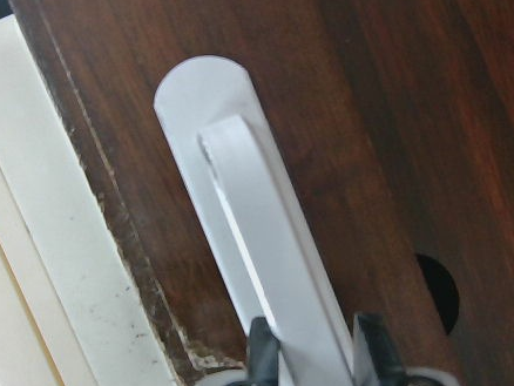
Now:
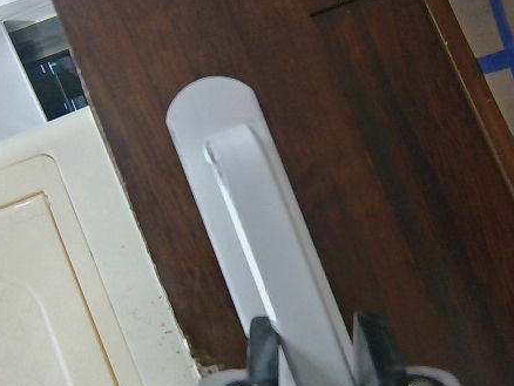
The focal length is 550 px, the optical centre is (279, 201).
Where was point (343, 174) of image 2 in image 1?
moved
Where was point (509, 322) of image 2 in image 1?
out of view
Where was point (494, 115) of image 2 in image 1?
out of view
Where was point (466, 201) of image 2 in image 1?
out of view
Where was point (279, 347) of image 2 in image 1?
moved
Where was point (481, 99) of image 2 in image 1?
out of view
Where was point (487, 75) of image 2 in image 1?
out of view
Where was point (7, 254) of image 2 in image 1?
out of view
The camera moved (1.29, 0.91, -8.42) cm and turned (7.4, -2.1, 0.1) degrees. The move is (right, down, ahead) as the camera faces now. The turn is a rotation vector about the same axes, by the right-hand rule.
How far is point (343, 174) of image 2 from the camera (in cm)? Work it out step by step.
Match in image 1: it moved, so can't triangulate
Depth by eye ~ 18.7 cm
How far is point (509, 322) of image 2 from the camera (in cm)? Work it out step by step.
Match in image 1: out of view, so can't triangulate
Depth by eye ~ 29.0 cm
